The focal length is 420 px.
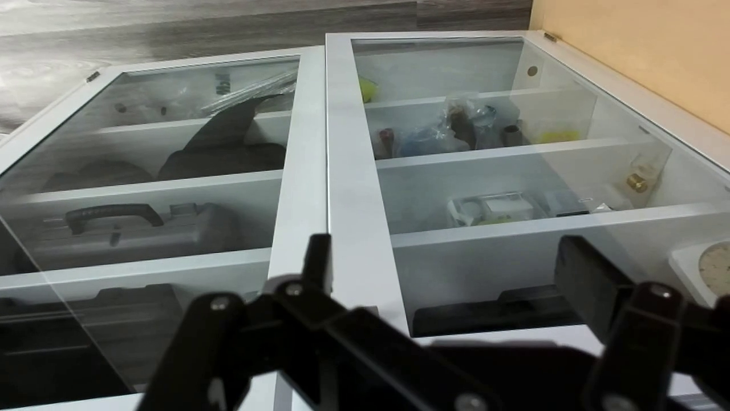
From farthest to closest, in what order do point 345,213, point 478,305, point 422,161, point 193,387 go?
point 422,161 → point 478,305 → point 345,213 → point 193,387

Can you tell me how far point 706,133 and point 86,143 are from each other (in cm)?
116.8

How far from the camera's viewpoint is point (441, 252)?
555mm

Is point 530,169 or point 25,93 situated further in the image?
point 25,93

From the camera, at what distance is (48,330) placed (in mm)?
529

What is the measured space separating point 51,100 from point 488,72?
1339 millimetres

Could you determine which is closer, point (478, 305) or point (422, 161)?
point (478, 305)

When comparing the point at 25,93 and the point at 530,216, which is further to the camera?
the point at 25,93

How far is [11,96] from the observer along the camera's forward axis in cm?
128.8

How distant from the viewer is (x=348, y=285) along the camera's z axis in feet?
1.23

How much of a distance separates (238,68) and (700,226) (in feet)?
3.51

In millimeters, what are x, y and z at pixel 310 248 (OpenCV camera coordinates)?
(-19, 14, 139)

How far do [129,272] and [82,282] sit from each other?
58mm

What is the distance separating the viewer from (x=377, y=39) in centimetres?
114.7

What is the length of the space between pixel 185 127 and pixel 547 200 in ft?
2.51

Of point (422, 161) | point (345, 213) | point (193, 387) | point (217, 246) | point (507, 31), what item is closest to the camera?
point (193, 387)

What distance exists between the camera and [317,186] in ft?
1.82

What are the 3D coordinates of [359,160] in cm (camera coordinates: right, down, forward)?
(-1.0, -6.1, 55.5)

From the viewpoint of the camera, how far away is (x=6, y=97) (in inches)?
50.85

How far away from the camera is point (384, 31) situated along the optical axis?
1.28m

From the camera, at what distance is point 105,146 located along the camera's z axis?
940 mm

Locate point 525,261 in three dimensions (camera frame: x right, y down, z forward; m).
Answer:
(0.218, 0.076, 0.576)

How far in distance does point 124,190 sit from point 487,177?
627 millimetres
